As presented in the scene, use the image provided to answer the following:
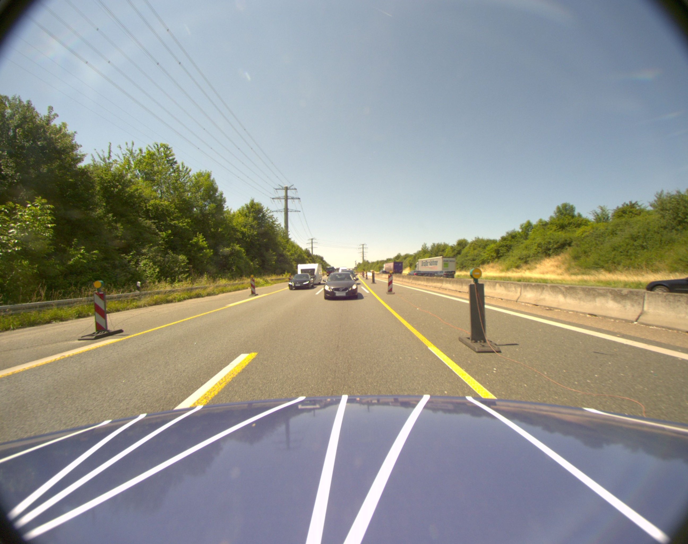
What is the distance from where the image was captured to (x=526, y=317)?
24.4 ft

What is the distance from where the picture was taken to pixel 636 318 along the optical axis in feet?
19.7

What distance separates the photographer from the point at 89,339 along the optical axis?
6.72 metres

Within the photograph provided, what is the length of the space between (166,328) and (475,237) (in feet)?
219

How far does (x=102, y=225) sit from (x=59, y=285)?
16.1ft

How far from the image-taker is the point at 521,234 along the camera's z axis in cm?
5543

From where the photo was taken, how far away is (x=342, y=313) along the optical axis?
30.3 ft

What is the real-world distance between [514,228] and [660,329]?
65177mm

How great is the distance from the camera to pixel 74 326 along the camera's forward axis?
886 cm

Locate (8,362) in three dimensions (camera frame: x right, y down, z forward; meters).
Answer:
(-7.07, 1.84, 5.08)

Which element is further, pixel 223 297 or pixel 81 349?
pixel 223 297

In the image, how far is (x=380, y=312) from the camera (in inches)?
369

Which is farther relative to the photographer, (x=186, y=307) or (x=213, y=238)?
(x=213, y=238)

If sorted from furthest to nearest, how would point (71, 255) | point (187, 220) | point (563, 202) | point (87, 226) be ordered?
point (563, 202) → point (187, 220) → point (87, 226) → point (71, 255)

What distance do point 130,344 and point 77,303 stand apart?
675cm

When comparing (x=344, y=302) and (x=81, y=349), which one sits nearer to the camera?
(x=81, y=349)

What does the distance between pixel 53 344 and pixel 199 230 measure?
26.1 m

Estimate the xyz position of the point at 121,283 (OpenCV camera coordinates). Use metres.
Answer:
(-13.65, 0.50, 14.72)

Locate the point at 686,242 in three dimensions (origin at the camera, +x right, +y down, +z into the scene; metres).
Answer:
(31.69, -2.96, 22.47)

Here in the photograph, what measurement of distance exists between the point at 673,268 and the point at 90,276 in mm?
42449

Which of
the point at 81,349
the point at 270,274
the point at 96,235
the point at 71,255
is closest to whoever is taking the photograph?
the point at 81,349

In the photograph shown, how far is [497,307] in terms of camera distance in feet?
31.8

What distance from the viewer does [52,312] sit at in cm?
906
